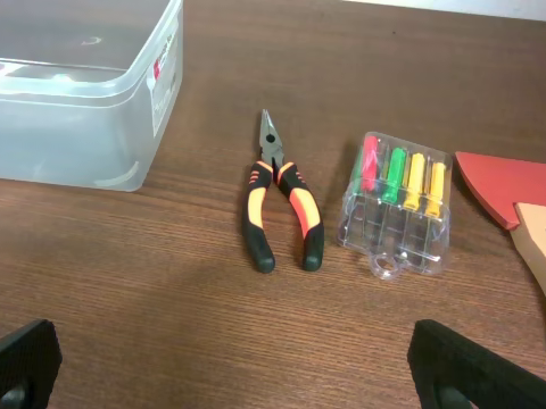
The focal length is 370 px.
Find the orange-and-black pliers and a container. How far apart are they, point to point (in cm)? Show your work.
Orange-and-black pliers: pixel (270, 169), depth ≈ 28.3 cm
Container: pixel (396, 211), depth ≈ 26.3 cm
Offset in the image plane ≈ 9.4 cm
Depth offset = 28.3 − 26.3 = 2.0 cm
Total distance = √(offset in the image plane² + depth offset²) = √(9.4² + 2.0²) = 9.6 cm
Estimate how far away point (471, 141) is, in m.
0.338
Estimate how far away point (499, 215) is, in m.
0.266
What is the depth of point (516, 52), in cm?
45.2
